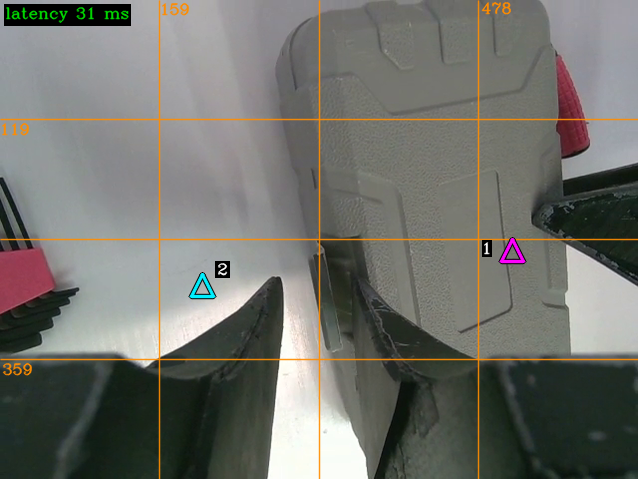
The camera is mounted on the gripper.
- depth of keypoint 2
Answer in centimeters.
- around 16.7 centimetres
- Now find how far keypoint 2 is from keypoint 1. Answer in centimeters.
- around 14.0 centimetres
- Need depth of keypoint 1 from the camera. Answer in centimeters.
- around 17.7 centimetres
